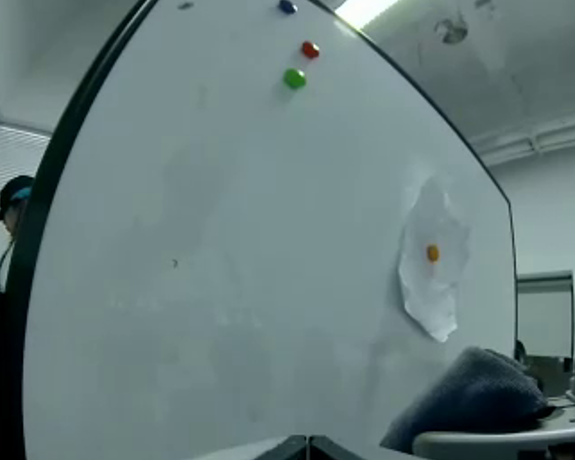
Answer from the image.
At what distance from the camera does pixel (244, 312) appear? The depth is 0.239 m.
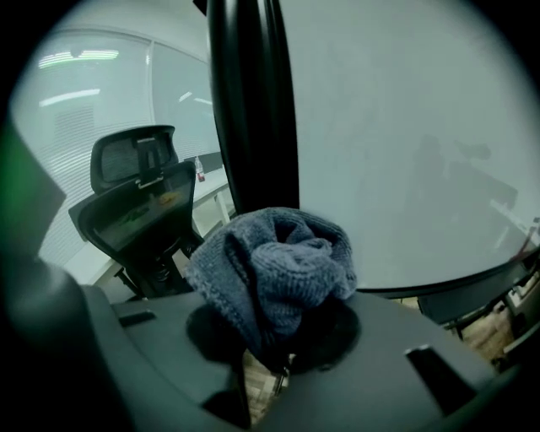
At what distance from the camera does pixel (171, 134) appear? The depth is 0.317 m.
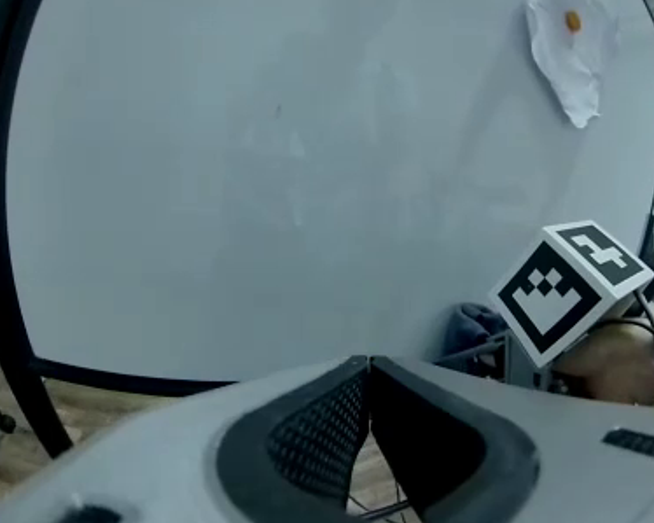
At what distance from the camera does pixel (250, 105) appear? The depth is 0.152 m.
